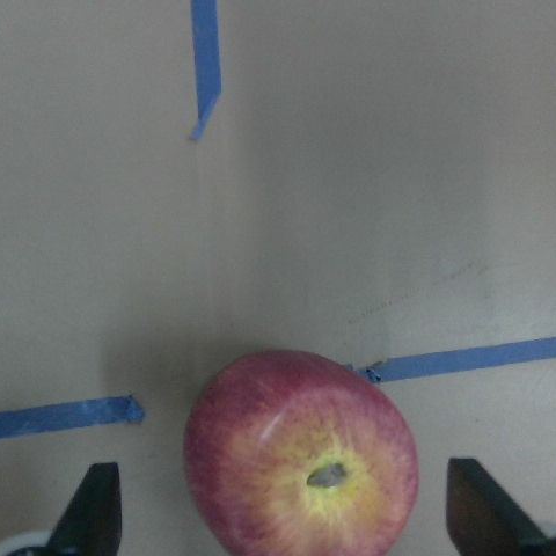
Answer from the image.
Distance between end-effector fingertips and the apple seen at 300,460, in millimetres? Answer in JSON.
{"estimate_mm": 10}
